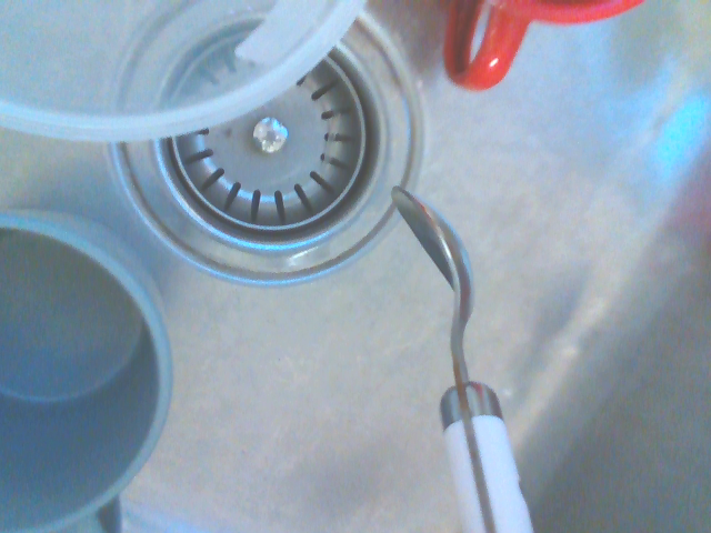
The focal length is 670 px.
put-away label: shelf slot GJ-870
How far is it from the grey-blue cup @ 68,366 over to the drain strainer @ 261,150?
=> 116 mm.
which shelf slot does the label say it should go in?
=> the label says slot GJ-870.
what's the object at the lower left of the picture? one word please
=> cup
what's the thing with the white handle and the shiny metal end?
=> it's a spoon.
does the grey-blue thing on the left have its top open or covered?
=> its top is open, with no lid on it.
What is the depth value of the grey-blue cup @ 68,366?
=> 271 mm.
